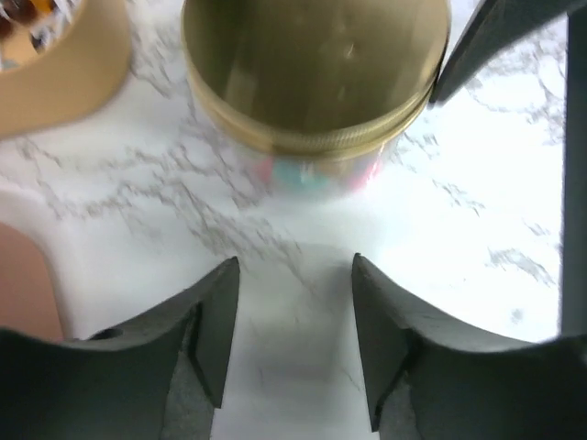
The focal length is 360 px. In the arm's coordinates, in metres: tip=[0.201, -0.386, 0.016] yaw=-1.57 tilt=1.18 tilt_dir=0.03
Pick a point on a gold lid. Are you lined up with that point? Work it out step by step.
Gold lid: at (300, 77)
Where the gripper would land if lowered straight down: (296, 268)
Offset right in the image ≈ 0.007 m
Offset up in the image ≈ 0.048 m
Image right, in the arm's axes = (cos(yaw), sin(yaw)) = (cos(-1.57), sin(-1.57)) = (0.001, -1.000)
Image up, in the arm's axes = (-sin(yaw), cos(yaw)) = (1.000, 0.001)
Move = offset right · image right + offset up · image up = 0.007 · (0.001, -1.000) + 0.048 · (1.000, 0.001) = (0.048, -0.007) m
Goal = tip + move = (0.201, -0.386) + (0.048, -0.007) = (0.249, -0.393) m
Distance to move = √(0.048² + (-0.007)²) = 0.049 m
Lined up (within 0.02 m)? 0.049 ≥ 0.02, so no
